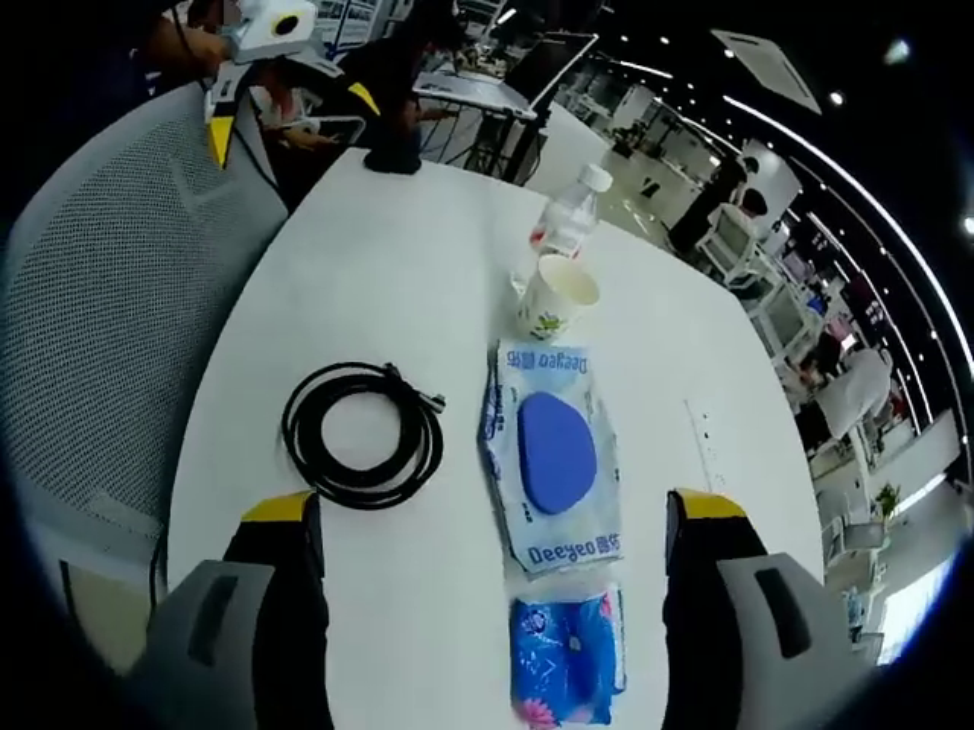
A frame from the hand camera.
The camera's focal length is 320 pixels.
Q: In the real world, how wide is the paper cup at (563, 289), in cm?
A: 5.5 centimetres
